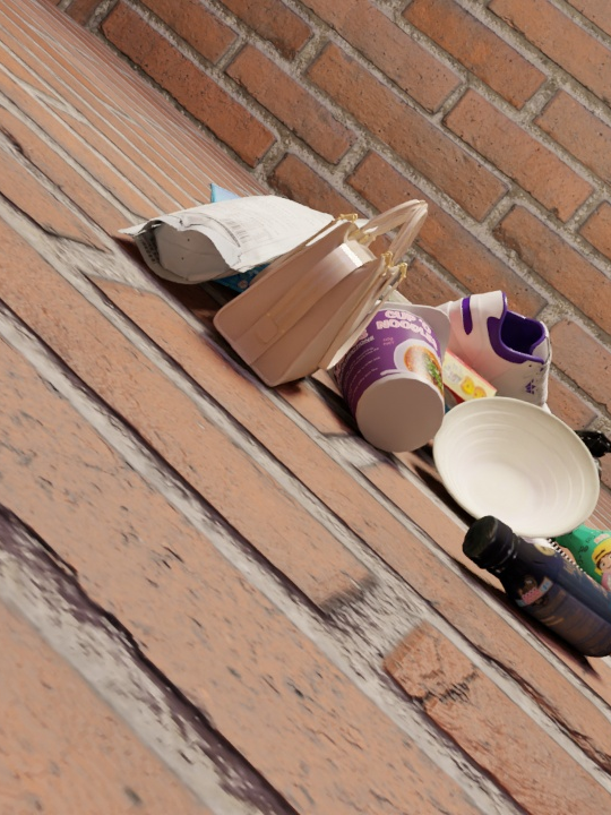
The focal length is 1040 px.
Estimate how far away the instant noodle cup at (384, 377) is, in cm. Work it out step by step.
Edges: (392, 301), (393, 453)
Physical size ≈ 14.8 cm
Size in the image = √((393 - 392)² + (453 - 301)²) = 152 px
Distance from the camera = focal length · physical size / size in the image = 1040 · 14.8 / 152 = 101.3 cm
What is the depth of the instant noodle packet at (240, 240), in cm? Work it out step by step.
Edges: (143, 260), (329, 214)
Physical size ≈ 18.4 cm
Size in the image = √((329 - 143)² + (260 - 214)²) = 192 px
Distance from the camera = focal length · physical size / size in the image = 1040 · 18.4 / 192 = 99.7 cm
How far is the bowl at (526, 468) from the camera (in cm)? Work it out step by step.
Edges: (435, 465), (598, 466)
Physical size ≈ 16.7 cm
Size in the image = √((598 - 435)² + (466 - 465)²) = 163 px
Distance from the camera = focal length · physical size / size in the image = 1040 · 16.7 / 163 = 106.6 cm
